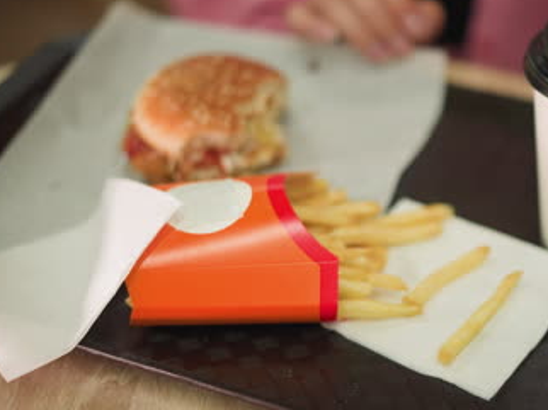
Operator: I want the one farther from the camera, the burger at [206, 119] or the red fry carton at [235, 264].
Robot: The burger
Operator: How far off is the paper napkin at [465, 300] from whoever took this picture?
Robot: 57.3cm
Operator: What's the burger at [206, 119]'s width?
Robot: 10.1cm
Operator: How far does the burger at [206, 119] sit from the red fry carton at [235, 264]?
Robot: 14.9cm
